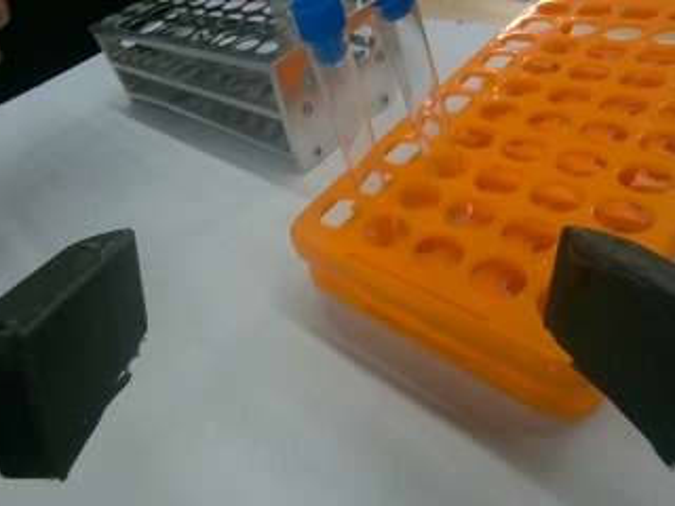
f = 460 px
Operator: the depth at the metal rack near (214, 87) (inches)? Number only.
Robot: 12.2
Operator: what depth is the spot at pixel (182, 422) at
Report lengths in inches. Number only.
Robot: 7.4
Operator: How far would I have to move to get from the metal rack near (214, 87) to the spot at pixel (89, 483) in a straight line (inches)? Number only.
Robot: 9.7
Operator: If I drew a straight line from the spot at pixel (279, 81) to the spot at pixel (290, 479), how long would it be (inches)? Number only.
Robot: 7.8
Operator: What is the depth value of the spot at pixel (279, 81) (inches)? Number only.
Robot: 9.9
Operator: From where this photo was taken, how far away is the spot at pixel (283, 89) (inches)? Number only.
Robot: 10.1
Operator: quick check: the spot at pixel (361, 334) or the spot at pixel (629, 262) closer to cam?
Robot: spot at pixel (629, 262)
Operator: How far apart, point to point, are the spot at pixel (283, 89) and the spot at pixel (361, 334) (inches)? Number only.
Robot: 5.6
